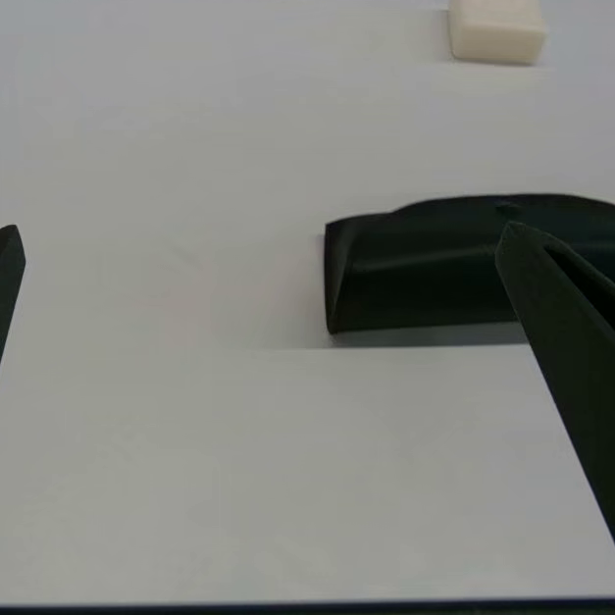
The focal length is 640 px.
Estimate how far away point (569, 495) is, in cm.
23.7
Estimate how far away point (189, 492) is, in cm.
24.2
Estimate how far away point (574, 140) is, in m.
0.39
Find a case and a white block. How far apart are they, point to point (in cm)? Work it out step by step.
Case: at (466, 263), depth: about 27.3 cm
White block: at (497, 18), depth: about 44.3 cm
Offset in the image plane: about 19.6 cm
Depth offset = 44.3 - 27.3 = 17.0 cm
Total distance = sqrt(offset in the image plane^2 + depth offset^2) = sqrt(19.6^2 + 17.0^2) = 25.9 cm
